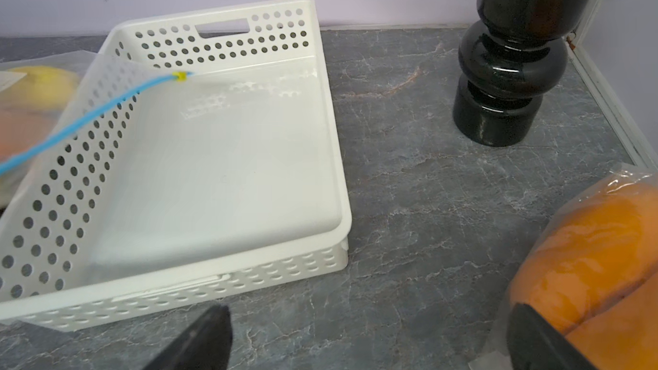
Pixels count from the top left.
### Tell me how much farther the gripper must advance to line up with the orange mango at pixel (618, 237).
About 10.9 centimetres.

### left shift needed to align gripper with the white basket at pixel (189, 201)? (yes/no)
Yes

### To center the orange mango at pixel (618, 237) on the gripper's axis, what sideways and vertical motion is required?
Move the gripper 17.1 centimetres right and 6.5 centimetres down.

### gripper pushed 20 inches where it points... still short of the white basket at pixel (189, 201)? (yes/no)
No

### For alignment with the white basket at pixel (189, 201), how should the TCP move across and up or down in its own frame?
Go 18.4 centimetres left and 11.0 centimetres down.

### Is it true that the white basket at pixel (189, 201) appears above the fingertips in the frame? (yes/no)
Yes.

